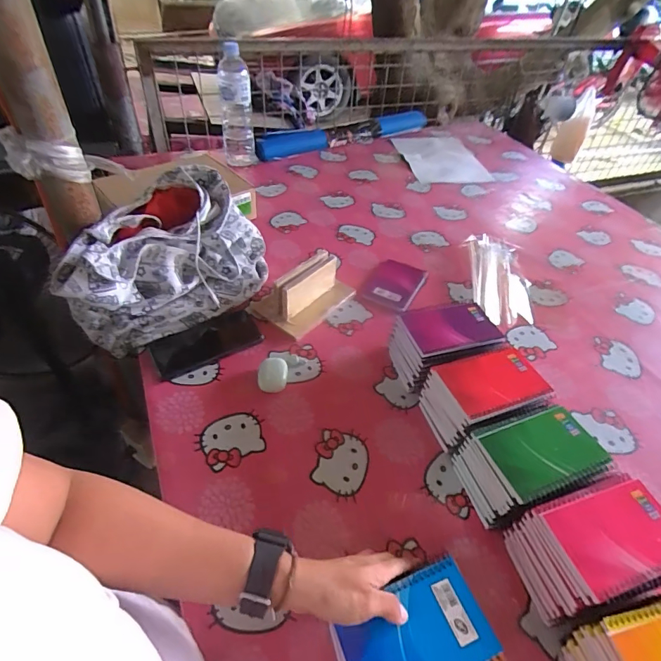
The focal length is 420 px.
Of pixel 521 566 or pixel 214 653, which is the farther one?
pixel 521 566

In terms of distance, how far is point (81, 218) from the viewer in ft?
2.002

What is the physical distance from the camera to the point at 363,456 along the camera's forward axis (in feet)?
1.812

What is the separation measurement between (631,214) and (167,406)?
1162 millimetres

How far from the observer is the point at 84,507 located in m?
0.329

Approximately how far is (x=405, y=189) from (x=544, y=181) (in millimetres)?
406

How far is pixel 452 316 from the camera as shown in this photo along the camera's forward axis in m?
0.618

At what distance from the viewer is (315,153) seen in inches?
46.73

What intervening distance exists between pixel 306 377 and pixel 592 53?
165.5 centimetres

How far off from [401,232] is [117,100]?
2.629 feet

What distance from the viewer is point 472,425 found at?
0.502m

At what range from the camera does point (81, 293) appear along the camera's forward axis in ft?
1.841

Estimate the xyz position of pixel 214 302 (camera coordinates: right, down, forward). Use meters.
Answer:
(-0.190, -0.045, 0.684)

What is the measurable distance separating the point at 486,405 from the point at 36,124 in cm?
66.7

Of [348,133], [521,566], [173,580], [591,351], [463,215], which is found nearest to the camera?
[173,580]

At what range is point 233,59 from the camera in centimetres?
97.8

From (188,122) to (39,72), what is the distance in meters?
0.862

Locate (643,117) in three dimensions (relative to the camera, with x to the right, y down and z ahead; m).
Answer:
(1.252, -0.853, 1.677)

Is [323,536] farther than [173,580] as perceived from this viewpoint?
Yes

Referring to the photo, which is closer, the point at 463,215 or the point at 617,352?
the point at 617,352

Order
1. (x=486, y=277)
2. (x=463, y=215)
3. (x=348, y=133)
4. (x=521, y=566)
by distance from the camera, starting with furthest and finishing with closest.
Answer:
1. (x=348, y=133)
2. (x=463, y=215)
3. (x=486, y=277)
4. (x=521, y=566)

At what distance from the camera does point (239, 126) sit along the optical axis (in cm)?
107.1

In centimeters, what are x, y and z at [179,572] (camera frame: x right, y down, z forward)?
(-12.0, 19.2, 33.3)
